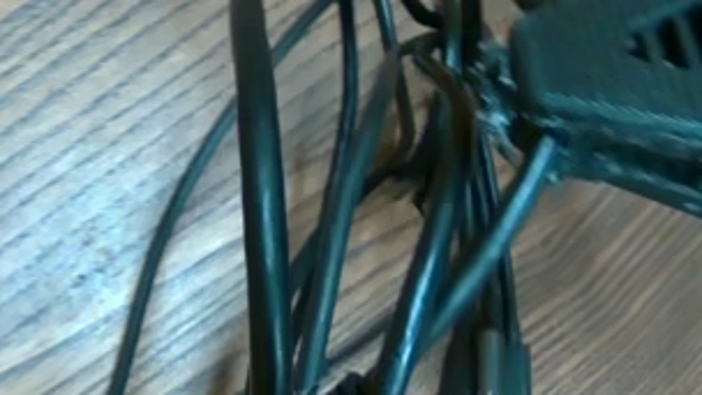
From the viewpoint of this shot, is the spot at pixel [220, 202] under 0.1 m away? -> Nope.
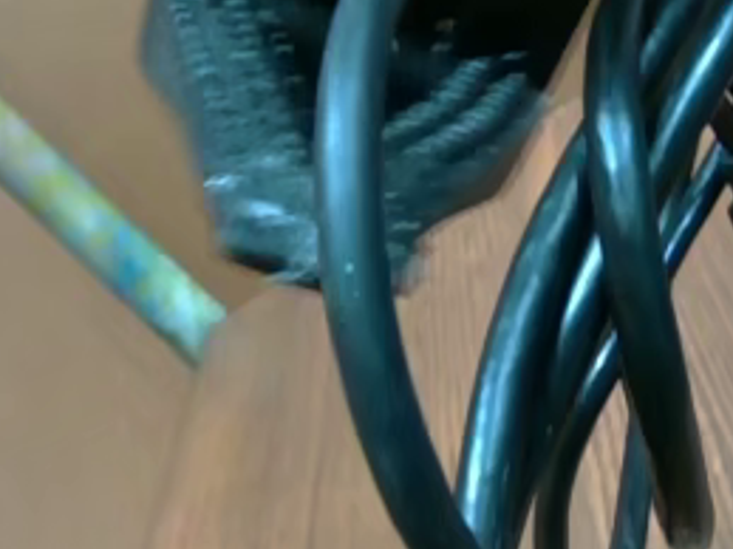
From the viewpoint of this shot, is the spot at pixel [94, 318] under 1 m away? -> Yep.
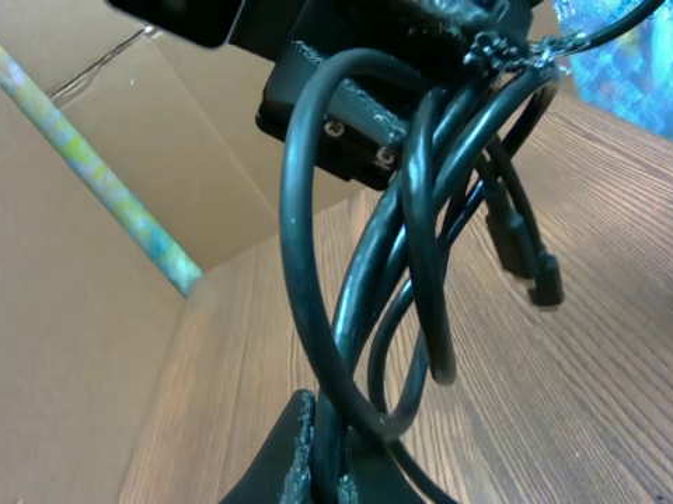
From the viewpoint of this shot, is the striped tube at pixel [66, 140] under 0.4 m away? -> Nope.
